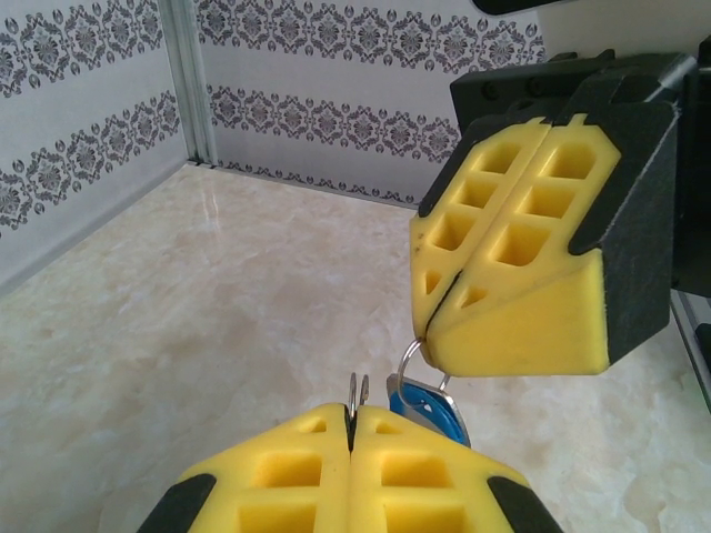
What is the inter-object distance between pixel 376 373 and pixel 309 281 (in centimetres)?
14.7

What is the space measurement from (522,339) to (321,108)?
0.654 meters

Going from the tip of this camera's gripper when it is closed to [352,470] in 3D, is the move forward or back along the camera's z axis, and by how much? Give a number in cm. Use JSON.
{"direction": "back", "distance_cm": 2.8}

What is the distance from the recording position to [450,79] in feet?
1.969

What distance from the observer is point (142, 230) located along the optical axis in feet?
1.877

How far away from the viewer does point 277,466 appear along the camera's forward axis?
0.241 ft

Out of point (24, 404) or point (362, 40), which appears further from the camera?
point (362, 40)

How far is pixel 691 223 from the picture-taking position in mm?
117

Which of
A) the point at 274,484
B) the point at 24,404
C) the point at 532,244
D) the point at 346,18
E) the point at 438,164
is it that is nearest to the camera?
the point at 274,484

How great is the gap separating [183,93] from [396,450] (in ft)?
2.530

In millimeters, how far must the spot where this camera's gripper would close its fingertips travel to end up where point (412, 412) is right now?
20

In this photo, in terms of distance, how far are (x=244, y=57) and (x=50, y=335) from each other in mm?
485

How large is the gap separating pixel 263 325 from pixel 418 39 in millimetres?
430

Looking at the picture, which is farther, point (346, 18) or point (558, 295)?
point (346, 18)

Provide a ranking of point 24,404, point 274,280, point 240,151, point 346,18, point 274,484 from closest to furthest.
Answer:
point 274,484
point 24,404
point 274,280
point 346,18
point 240,151

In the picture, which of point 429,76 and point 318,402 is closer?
point 318,402

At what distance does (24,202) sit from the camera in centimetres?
51.0

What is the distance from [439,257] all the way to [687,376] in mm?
445

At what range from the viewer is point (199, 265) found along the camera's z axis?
52.1 cm

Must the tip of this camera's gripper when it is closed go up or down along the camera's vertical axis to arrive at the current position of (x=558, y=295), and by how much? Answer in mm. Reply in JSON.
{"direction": "up", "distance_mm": 29}

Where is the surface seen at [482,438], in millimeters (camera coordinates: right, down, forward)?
(111, 139, 359)

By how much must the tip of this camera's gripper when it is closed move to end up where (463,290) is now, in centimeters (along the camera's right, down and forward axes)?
(2.5, -3.0, 0.3)

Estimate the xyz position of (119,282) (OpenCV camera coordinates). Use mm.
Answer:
(-259, 14, 492)

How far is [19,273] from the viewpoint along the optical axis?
0.510 m

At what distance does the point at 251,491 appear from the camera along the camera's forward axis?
61 mm

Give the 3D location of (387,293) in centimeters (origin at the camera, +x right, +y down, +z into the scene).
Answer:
(4.4, 2.7, 49.5)

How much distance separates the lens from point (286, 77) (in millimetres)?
672
